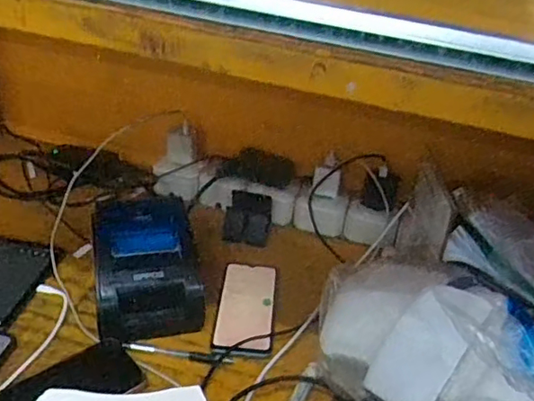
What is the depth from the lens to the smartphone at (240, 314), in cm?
76.5
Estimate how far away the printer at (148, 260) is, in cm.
73.2
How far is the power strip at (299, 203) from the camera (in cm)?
92.2
